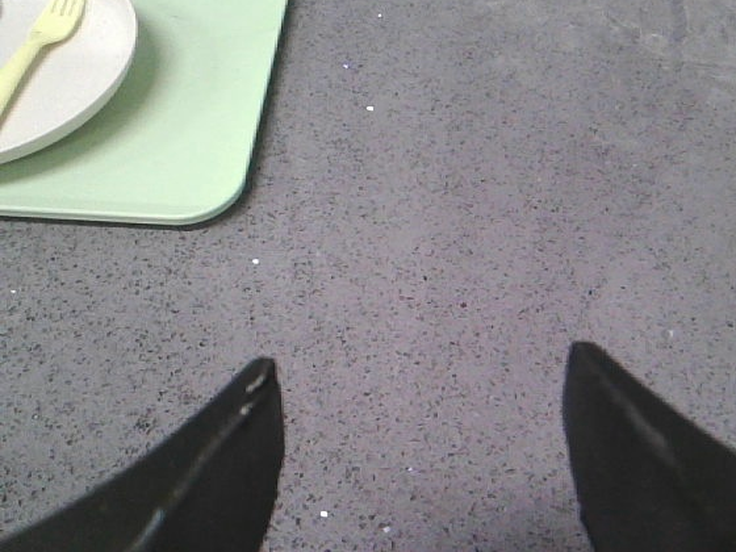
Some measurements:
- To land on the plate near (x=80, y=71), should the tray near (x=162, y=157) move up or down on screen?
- up
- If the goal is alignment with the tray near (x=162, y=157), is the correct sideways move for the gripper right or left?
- left
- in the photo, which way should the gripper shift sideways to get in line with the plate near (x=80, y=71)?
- left
